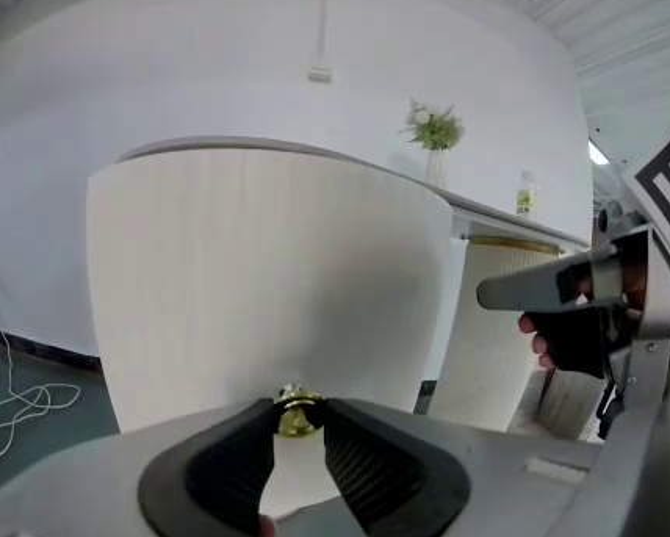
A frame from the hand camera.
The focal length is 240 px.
As seen in the photo, which lies farther from the camera: the surface at (414,418) or the surface at (337,72)? Answer: surface at (337,72)
Estimate the true distance between the surface at (227,293) and the small brass knob @ (296,410). Use inches. Digits only. Answer: 2.3
Calculate the distance from the surface at (414,418) to the surface at (337,72). Use inches. Digits only. Answer: 43.5
Tell me the distance from the camera to the surface at (227,293). Use inches. Digits only. Answer: 3.7
Figure out whether the surface at (484,119) or the surface at (277,293) is nearer the camera. Answer: surface at (277,293)
Estimate how far from the lens the small brass knob @ (296,410) is. Use inches. Digits only. Answer: 3.4
Find the distance between the surface at (462,371) and the camera. Use inches. Digits only. Answer: 26.2
